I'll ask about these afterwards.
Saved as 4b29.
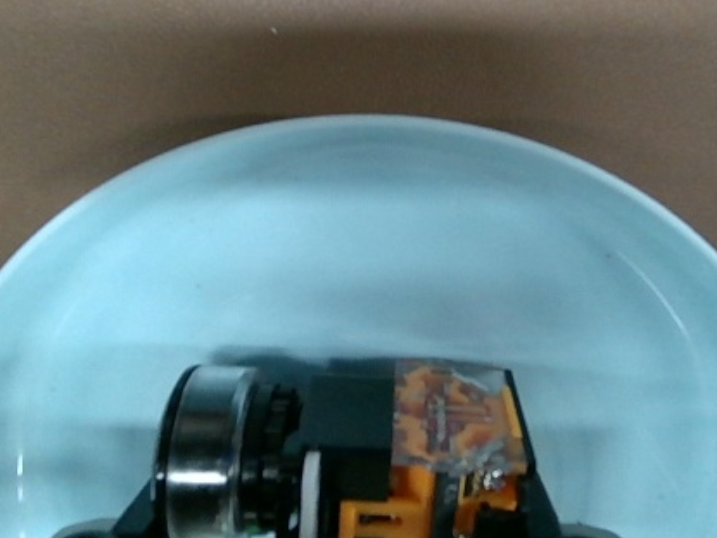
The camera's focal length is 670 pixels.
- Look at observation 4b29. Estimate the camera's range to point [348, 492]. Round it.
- 12 cm
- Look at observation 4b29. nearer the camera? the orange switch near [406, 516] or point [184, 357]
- the orange switch near [406, 516]
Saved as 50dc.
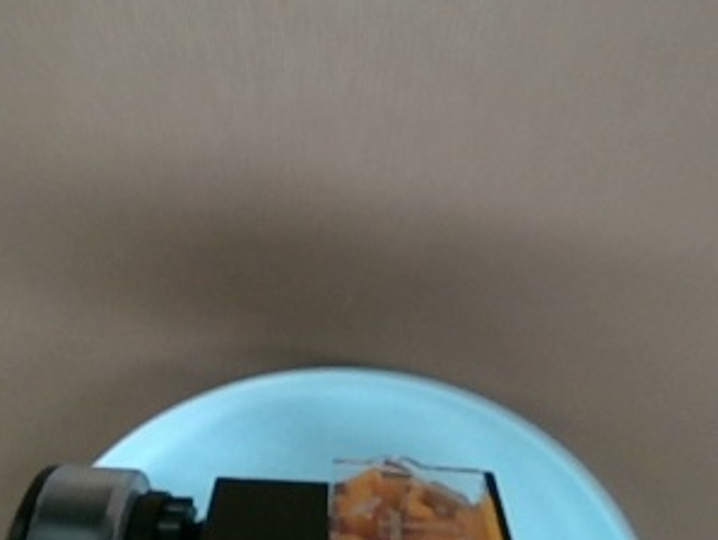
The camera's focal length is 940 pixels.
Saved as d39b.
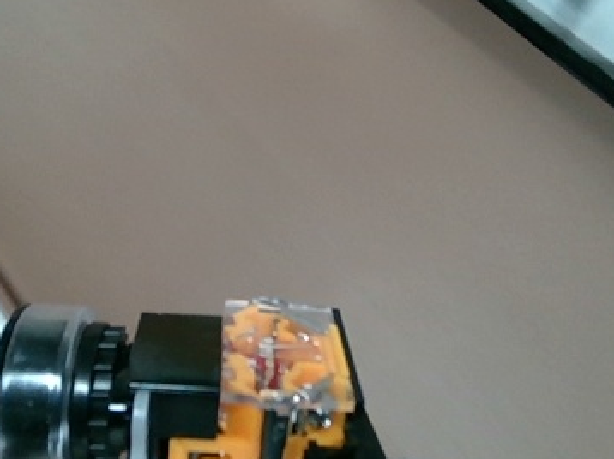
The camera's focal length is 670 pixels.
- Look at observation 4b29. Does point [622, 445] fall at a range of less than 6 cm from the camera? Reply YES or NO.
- NO
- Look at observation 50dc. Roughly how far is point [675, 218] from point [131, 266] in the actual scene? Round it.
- 15 cm
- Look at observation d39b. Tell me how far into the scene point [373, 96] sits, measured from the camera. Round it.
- 55 cm
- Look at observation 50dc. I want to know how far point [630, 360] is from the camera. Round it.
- 27 cm
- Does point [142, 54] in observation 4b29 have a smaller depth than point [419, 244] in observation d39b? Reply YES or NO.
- YES
